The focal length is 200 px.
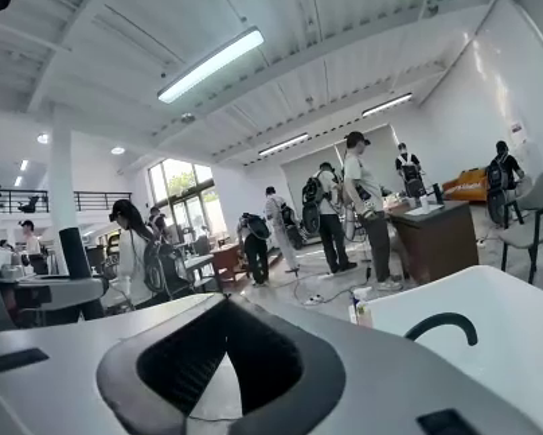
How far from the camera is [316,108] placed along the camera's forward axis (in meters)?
3.986

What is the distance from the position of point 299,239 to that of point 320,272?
74.5 centimetres

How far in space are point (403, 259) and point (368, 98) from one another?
3244 millimetres

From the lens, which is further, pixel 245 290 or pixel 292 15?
pixel 245 290

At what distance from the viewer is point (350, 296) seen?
2301 mm

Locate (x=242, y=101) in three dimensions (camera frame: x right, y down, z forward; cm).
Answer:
(-40.5, -183.8, 291.0)

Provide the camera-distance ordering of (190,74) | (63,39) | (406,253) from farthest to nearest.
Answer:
(406,253)
(190,74)
(63,39)

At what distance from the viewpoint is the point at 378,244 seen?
2253 millimetres

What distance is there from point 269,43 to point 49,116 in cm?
269.9

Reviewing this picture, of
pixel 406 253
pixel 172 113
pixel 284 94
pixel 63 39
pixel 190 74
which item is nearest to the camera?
pixel 63 39

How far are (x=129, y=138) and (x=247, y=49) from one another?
7.136ft

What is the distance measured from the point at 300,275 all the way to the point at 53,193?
12.148 feet

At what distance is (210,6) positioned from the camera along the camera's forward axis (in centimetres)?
115.5

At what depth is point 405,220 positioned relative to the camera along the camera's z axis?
1.806 meters

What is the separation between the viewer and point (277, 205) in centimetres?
380.7

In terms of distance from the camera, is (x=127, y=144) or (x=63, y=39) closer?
(x=63, y=39)

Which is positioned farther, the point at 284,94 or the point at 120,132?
the point at 284,94

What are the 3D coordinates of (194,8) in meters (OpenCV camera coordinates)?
(-0.562, -1.765, 1.121)

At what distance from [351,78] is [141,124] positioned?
3.663m

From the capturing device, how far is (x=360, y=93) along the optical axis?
12.134ft

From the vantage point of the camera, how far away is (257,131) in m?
4.253

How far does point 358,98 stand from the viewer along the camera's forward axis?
3.736m

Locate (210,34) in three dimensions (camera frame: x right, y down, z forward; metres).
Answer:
(-0.514, -1.779, 1.461)
